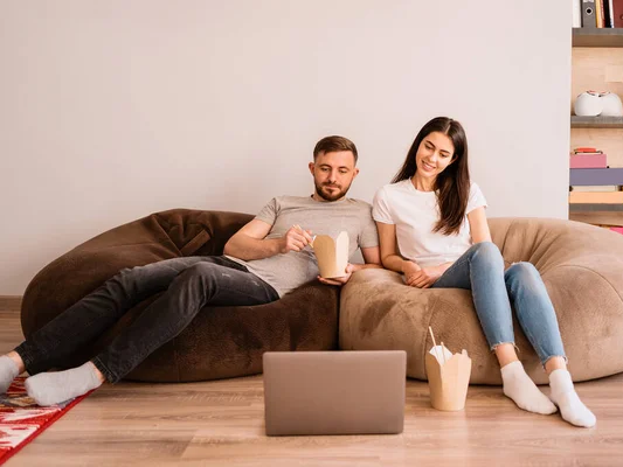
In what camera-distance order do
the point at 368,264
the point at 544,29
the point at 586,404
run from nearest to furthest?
the point at 586,404, the point at 368,264, the point at 544,29

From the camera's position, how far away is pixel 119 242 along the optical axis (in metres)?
3.18

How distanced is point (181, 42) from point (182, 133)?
17.6 inches

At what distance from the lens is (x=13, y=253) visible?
393 cm

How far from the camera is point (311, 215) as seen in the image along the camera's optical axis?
298 centimetres

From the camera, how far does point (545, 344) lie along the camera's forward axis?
7.29 feet

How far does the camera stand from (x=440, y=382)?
2.16m

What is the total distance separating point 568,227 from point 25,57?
8.93 ft

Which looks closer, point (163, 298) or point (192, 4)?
point (163, 298)

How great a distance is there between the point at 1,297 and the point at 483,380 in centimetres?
263

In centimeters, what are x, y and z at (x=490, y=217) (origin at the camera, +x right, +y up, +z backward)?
(82, 7, -353)

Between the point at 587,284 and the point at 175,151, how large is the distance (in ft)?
7.05

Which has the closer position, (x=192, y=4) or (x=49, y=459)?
(x=49, y=459)

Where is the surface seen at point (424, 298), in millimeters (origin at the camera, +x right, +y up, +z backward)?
(371, -212, -2513)

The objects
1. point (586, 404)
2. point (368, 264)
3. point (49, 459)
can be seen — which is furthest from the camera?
point (368, 264)

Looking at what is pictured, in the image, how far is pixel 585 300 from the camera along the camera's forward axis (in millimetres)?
2449

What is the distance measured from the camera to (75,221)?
389cm

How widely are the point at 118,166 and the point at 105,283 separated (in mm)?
1457

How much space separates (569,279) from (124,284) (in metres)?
1.46

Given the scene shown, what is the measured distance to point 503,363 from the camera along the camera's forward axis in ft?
7.45

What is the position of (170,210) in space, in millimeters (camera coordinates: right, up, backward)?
(-644, 104, -3505)

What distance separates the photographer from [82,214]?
153 inches

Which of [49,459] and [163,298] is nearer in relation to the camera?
[49,459]
